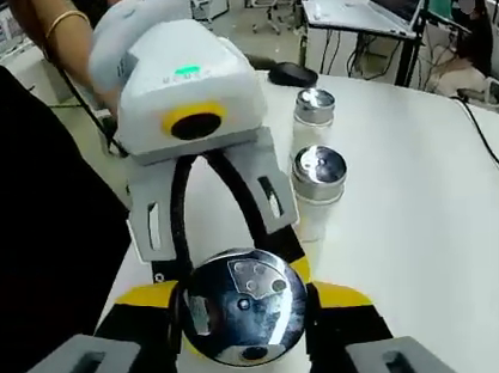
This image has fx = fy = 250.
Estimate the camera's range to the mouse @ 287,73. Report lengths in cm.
45.6 cm
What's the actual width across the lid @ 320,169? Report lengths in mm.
41 mm
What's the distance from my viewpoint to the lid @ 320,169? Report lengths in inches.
7.3 in
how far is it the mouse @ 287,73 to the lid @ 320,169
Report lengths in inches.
13.0 in
